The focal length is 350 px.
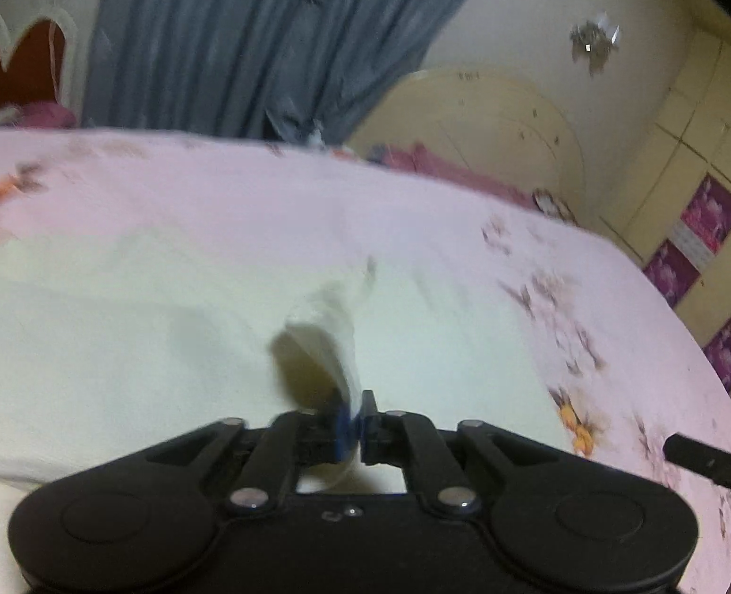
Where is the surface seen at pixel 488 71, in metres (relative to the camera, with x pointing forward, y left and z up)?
(1.341, -0.589, 1.071)

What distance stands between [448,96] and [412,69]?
0.735 ft

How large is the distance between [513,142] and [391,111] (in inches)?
28.62

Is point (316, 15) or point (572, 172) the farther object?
point (572, 172)

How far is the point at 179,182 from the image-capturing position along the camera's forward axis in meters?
0.251

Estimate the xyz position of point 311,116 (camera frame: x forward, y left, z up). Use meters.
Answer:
(1.293, 0.213, 0.740)

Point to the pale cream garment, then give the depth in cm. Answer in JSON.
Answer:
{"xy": [127, 333], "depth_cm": 14.3}

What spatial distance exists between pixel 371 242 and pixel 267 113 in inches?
47.13

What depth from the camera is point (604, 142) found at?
1767mm

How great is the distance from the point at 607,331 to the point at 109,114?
161.4 centimetres

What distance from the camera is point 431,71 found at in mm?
1288

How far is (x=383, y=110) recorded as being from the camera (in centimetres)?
136.5

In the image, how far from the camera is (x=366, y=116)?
1.354 metres

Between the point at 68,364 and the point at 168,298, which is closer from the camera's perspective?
the point at 68,364

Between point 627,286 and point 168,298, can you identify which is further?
point 627,286

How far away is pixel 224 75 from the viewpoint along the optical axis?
1.054 meters

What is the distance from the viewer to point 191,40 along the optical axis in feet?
2.976

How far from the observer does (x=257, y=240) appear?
235mm
